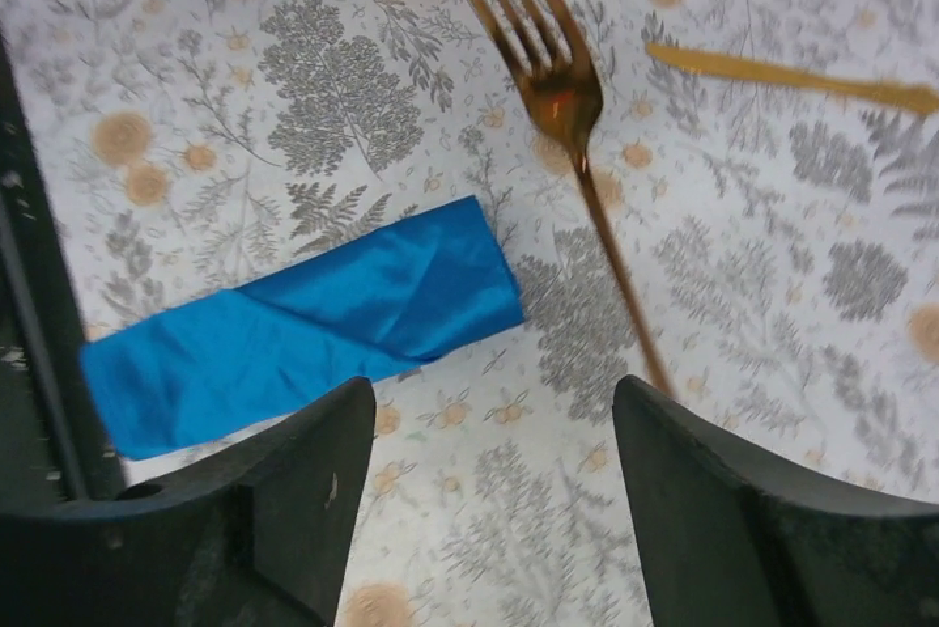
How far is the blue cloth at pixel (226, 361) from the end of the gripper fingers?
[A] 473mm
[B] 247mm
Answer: [B] 247mm
